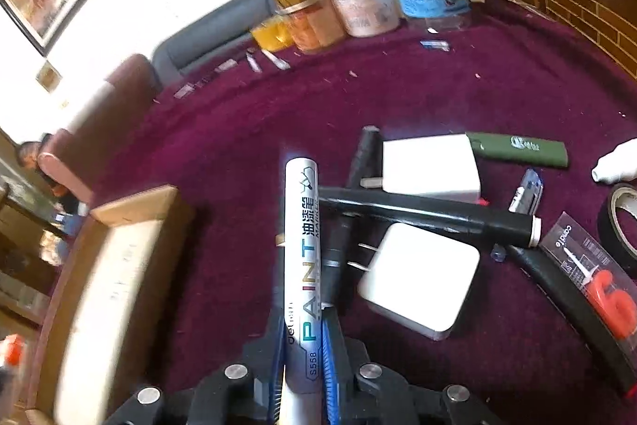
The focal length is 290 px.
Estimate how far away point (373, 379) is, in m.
0.073
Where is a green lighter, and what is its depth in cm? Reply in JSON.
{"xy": [521, 150], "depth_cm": 14.3}
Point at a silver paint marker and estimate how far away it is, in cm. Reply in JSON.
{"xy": [301, 271], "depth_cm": 11.6}
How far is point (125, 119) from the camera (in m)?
1.299
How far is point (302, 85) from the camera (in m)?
0.319
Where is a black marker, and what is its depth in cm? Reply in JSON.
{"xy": [432, 212], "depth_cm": 13.2}
